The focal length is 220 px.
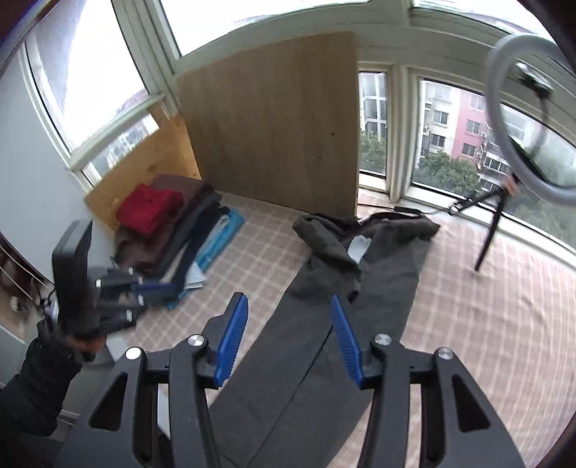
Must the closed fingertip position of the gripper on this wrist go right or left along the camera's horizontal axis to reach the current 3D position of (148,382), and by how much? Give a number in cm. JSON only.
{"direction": "left", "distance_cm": 5.3}

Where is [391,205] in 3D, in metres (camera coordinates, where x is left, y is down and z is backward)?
(-0.259, -0.087, -0.508)

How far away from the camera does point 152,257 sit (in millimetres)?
404

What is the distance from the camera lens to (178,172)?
2.305ft

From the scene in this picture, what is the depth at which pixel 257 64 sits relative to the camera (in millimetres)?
325

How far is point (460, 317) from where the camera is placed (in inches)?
12.12

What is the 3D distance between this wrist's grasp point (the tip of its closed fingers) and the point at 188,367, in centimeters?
7.7

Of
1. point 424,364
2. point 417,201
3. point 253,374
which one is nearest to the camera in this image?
point 424,364

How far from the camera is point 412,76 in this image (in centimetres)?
26.0

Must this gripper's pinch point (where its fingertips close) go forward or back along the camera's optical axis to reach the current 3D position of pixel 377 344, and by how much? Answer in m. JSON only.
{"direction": "back", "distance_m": 0.057}

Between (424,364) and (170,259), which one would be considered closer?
(424,364)

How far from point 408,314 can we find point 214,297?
1.304 feet

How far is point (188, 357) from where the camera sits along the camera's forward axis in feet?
0.214

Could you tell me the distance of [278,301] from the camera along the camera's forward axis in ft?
1.389

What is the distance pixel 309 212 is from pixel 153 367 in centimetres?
51.5

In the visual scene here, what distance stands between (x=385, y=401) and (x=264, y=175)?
55.2 centimetres

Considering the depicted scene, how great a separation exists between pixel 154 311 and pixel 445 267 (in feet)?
2.243

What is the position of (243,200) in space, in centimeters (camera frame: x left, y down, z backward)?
(13.1, -11.6, -63.4)

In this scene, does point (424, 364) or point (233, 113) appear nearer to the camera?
point (424, 364)

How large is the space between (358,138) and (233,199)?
41.8 cm

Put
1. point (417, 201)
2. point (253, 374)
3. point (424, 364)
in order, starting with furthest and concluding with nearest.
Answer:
point (417, 201)
point (253, 374)
point (424, 364)

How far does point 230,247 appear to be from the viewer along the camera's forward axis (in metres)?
0.534

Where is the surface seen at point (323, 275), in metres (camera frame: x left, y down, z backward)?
(-0.064, 0.065, -0.404)

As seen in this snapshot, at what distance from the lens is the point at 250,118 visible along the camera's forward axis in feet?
1.442

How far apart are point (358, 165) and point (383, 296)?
0.837ft

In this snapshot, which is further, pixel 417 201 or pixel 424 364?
pixel 417 201

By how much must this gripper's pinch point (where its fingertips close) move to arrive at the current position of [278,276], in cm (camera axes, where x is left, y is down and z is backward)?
(2.1, 3.9, -32.8)
